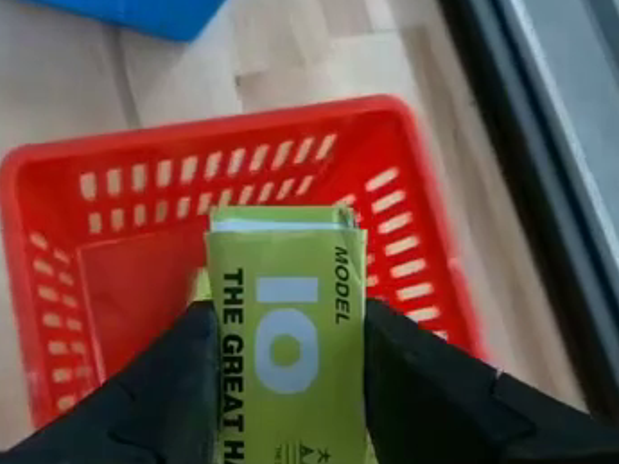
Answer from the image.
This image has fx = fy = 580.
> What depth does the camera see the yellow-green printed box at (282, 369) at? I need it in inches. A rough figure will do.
I'd say 4 inches.
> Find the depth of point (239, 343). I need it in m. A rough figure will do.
Somewhere near 0.09 metres.
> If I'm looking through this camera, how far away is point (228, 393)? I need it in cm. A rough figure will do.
9 centimetres.
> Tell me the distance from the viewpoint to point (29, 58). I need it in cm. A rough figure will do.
Its depth is about 20 centimetres.
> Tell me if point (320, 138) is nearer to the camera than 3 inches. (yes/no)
no
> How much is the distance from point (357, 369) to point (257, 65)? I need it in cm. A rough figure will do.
Close to 16 centimetres.
